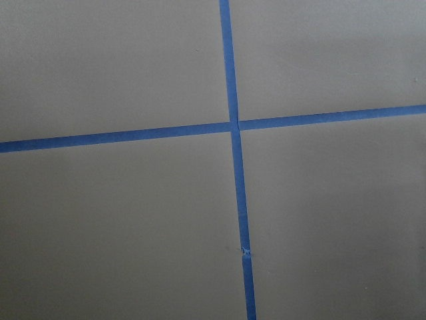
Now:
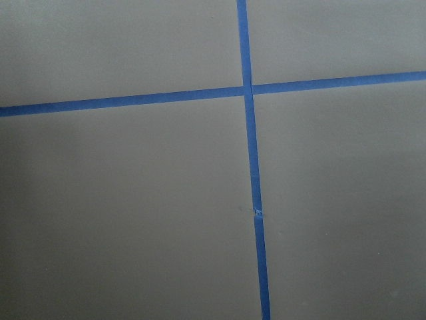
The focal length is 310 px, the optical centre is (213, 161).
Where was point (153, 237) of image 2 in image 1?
[135, 282]
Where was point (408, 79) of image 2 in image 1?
[393, 114]
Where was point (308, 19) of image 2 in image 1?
[295, 53]
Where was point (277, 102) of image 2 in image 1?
[265, 138]
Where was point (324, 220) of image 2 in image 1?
[313, 257]
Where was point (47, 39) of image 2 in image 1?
[16, 71]
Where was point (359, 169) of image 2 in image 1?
[347, 205]
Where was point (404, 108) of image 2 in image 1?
[389, 143]
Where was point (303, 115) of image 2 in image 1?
[291, 151]
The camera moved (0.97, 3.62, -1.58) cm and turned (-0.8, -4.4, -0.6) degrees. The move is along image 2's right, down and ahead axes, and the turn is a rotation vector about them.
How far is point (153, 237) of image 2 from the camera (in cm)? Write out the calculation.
Match in image 1: (135, 282)
Lens distortion: small
With the camera's turn undone = (135, 282) rotated by (0.8, 4.4, 0.6) degrees = (159, 274)
Shift in y = 274 - 237 = 37 px
Pixels from centre = 274 - 161 = 113 px
Depth = (focal length * move down - pixels from centre * move ahead) / shift = (310 * 3.62 - 113 * (-1.58)) / 37 = (1122.2 - (-178.54)) / 37 = 1300.74 / 37 = 35.2 cm
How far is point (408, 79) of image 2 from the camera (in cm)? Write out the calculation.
Match in image 1: (393, 114)
Lens distortion: small
With the camera's turn undone = (393, 114) rotated by (0.8, 4.4, 0.6) degrees = (427, 109)
Shift in y = 109 - 79 = 30 px
Pixels from centre = 109 - 161 = -52 px
Depth = (focal length * move down - pixels from centre * move ahead) / shift = (310 * 3.62 - (-52) * (-1.58)) / 30 = (1122.2 - 82.16) / 30 = 1040.04 / 30 = 34.7 cm
